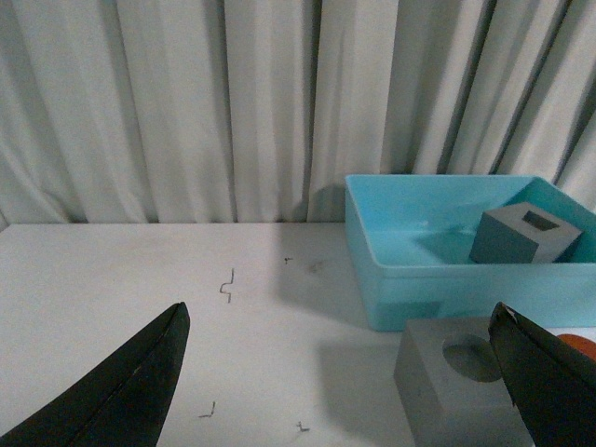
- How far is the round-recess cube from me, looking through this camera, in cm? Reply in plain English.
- The depth is 29.3 cm.
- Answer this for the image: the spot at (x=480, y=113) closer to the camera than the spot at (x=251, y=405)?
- No
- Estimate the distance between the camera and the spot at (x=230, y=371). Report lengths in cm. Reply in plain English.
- 39.2 cm.
